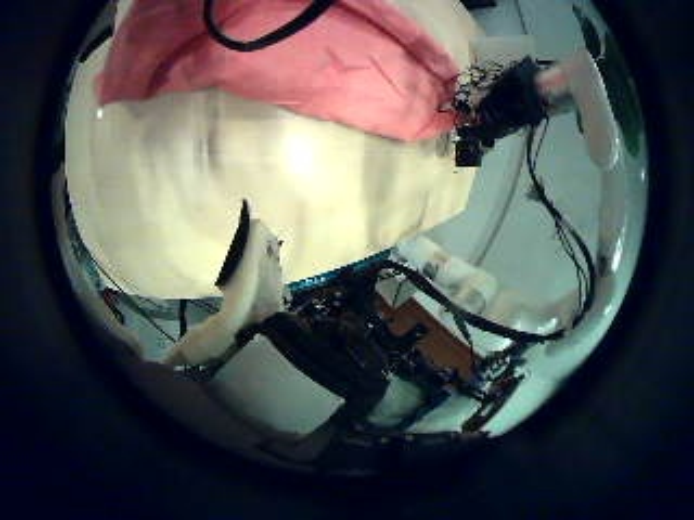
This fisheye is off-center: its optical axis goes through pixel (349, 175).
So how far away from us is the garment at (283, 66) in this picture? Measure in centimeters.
13.3 cm
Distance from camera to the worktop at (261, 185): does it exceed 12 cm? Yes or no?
Yes
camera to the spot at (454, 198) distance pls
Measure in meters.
0.530 m
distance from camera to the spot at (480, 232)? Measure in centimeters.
92.0 cm
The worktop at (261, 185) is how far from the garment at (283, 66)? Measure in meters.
0.144 m
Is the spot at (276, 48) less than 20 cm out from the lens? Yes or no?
Yes
